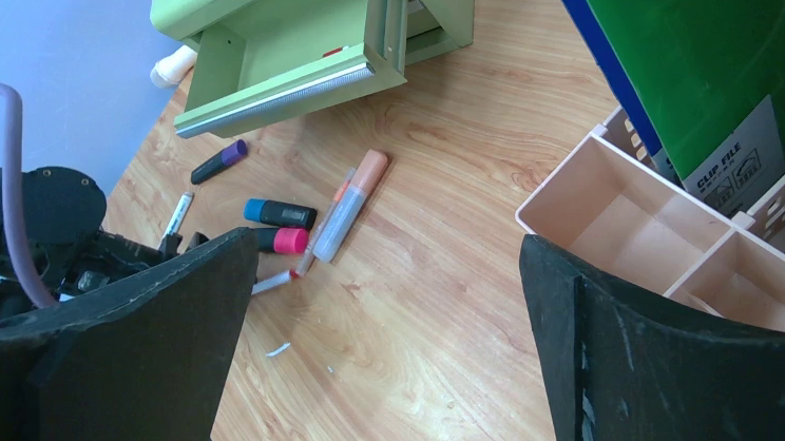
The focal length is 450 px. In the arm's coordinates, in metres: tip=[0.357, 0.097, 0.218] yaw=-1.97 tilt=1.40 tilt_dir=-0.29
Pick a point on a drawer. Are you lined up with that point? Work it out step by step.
Drawer: pixel (305, 51)
Spot straight below the gripper: (554, 335)
Error right in the image ≈ -0.186 m
Error up in the image ≈ 0.281 m
Image right, in the arm's axes = (cos(yaw), sin(yaw)) = (cos(-1.97), sin(-1.97)) = (-0.389, -0.921)
Image up, in the arm's axes = (-sin(yaw), cos(yaw)) = (0.921, -0.389)
Move = error right * image right + error up * image up = -0.186 * (-0.389, -0.921) + 0.281 * (0.921, -0.389) = (0.331, 0.062) m
New position = tip + move = (0.357, 0.097) + (0.331, 0.062) = (0.688, 0.159) m
Distance to move = sqrt(0.331^2 + 0.062^2) = 0.337 m
Lined up (within 0.02 m)? 0.337 >= 0.02, so no
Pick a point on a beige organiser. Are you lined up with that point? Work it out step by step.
Beige organiser: pixel (604, 208)
Spot straight below the gripper: (554, 335)
Error right in the image ≈ 0.048 m
Error up in the image ≈ 0.079 m
Image right, in the arm's axes = (cos(yaw), sin(yaw)) = (cos(-1.97), sin(-1.97)) = (-0.389, -0.921)
Image up, in the arm's axes = (-sin(yaw), cos(yaw)) = (0.921, -0.389)
Move = error right * image right + error up * image up = 0.048 * (-0.389, -0.921) + 0.079 * (0.921, -0.389) = (0.054, -0.075) m
New position = tip + move = (0.357, 0.097) + (0.054, -0.075) = (0.411, 0.022) m
Distance to move = sqrt(0.054^2 + (-0.075)^2) = 0.092 m
Lined up (within 0.02 m)? 0.092 >= 0.02, so no
